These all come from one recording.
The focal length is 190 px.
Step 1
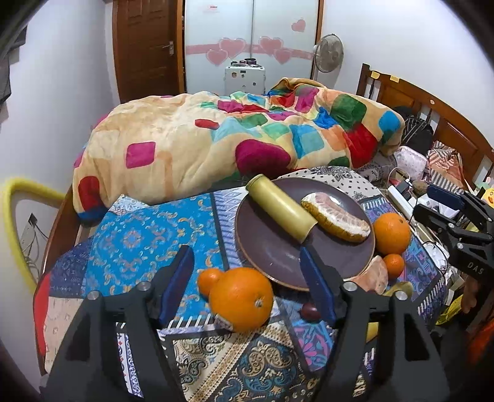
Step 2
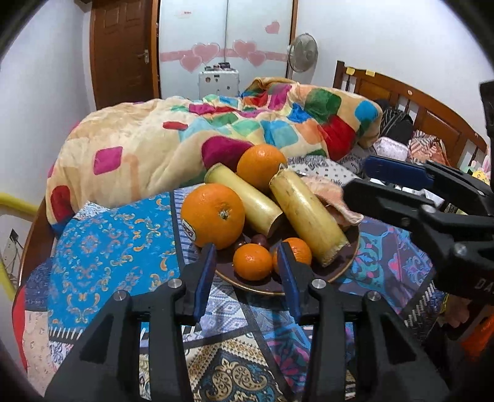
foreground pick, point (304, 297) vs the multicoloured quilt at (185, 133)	point (304, 297)
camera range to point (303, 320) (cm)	6.3
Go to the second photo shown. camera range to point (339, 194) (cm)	20.0
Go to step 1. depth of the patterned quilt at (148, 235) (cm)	24.2
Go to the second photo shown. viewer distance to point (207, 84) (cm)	139.2
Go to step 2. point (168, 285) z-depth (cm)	7.4
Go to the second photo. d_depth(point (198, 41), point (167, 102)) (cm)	59.0
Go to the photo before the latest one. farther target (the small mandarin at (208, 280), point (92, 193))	point (92, 193)
